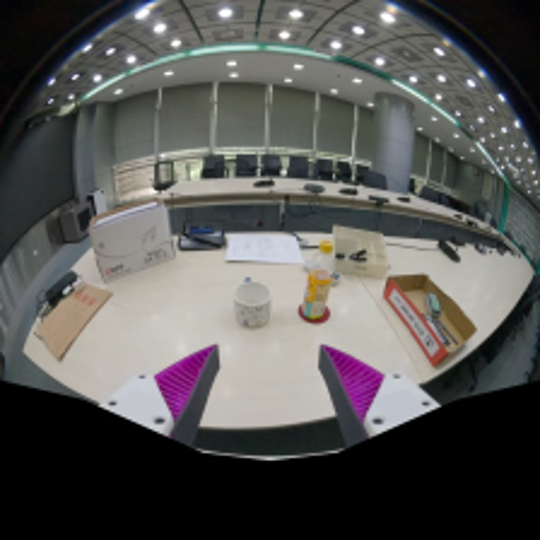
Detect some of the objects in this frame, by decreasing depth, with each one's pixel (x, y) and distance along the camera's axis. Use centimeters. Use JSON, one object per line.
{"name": "black office chair", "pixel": [343, 174], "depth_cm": 551.3}
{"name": "black office chair", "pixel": [324, 167], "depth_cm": 519.8}
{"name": "black office chair", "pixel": [271, 165], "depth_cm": 474.0}
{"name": "black office chair", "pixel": [297, 167], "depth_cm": 474.0}
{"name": "black office chair", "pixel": [244, 162], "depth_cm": 440.6}
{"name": "black office chair", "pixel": [213, 167], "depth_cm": 434.2}
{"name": "black office chair", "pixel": [374, 179], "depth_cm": 320.4}
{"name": "black office chair", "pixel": [427, 194], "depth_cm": 296.4}
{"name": "white paper sheet", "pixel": [239, 247], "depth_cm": 85.2}
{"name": "white cardboard box", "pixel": [131, 239], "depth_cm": 62.2}
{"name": "white patterned mug", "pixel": [251, 300], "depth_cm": 57.1}
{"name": "orange juice bottle", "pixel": [319, 280], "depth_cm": 47.7}
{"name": "red cardboard box", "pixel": [435, 353], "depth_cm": 38.1}

